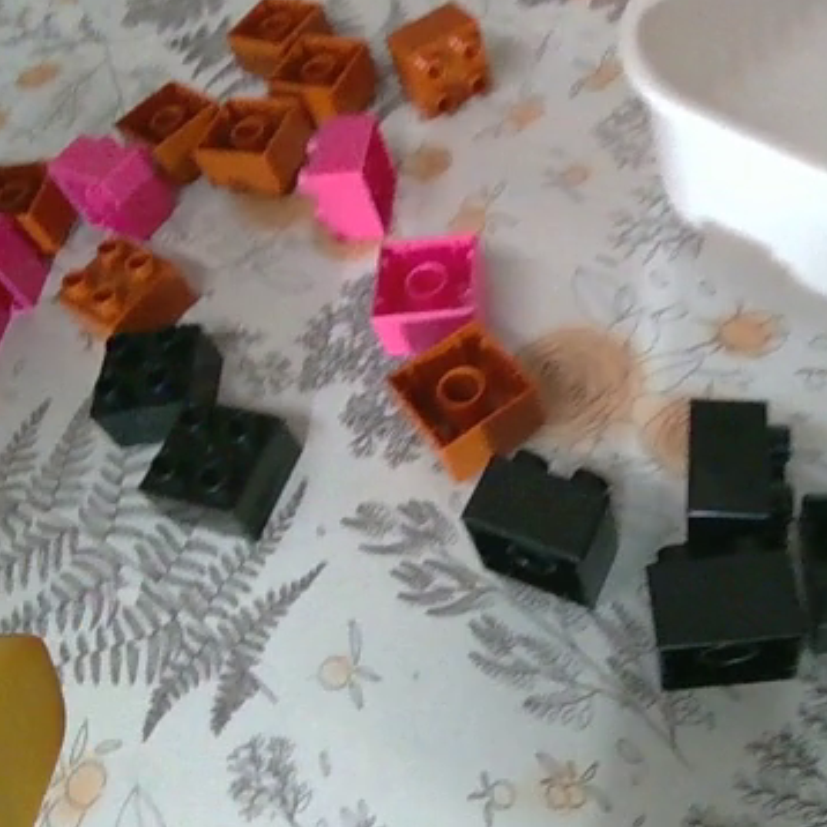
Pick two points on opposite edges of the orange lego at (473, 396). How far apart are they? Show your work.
True size ≈ 3.2 cm
Edges: (423, 432), (518, 366)
Apparent size = sqrt((518 - 423)^2 + (432 - 366)^2) = 116 px
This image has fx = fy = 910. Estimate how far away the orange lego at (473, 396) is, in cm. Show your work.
Depth = focal length * true size / apparent size = 910 * 3.2 / 116 = 25.1 cm
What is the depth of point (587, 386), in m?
0.27
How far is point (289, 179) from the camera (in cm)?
34.3
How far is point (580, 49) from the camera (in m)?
0.37
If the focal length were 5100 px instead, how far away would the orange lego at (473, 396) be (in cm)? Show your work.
Depth = focal length * true size / apparent size = 5100 * 3.2 / 116 = 140.7 cm
